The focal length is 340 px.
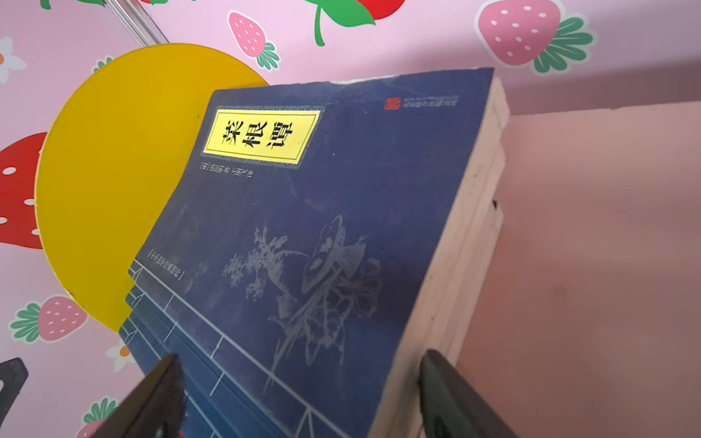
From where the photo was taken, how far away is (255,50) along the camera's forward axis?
1.590ft

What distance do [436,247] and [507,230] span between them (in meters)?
0.059

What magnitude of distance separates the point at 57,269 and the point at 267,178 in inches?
5.29

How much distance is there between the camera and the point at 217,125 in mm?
209

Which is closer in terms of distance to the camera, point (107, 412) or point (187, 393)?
point (187, 393)

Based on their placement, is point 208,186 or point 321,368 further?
point 208,186

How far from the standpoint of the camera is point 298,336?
118 mm

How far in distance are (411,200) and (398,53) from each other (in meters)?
0.331

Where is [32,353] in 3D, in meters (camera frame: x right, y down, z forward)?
(-0.485, 0.193, 0.469)

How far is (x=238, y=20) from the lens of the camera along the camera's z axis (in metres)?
0.452

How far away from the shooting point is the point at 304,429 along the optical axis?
10.5 centimetres

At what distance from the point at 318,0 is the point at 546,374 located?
40.3 cm

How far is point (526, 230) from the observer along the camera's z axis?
0.147 m

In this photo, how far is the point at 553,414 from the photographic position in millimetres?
112

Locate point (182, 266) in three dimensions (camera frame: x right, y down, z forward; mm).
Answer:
(-90, 24, 172)

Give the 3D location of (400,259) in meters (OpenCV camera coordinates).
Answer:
(0.015, 0.011, 0.109)

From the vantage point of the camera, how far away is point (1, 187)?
1.365 feet

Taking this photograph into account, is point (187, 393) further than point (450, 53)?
No

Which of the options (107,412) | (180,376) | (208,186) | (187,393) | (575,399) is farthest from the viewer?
(107,412)

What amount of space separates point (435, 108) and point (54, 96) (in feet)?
1.985

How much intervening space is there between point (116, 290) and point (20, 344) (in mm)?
454

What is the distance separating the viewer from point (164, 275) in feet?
0.584

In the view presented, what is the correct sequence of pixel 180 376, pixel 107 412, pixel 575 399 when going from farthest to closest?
pixel 107 412 > pixel 575 399 > pixel 180 376
